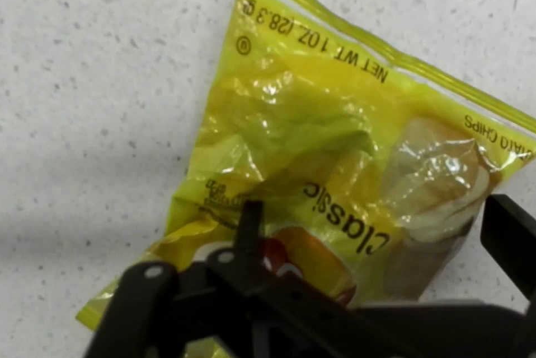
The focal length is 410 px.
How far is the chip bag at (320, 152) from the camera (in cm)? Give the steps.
Real span ≈ 10.4 cm
Edge pixels: (205, 113), (479, 206)
Span in pixels = √((479 - 205)² + (206 - 113)²) = 289 px
Depth = focal length · real span / span in pixels = 410 · 10.4 / 289 = 14.8 cm
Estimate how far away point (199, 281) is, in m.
0.114
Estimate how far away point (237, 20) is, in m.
0.143
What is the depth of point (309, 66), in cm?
14.3
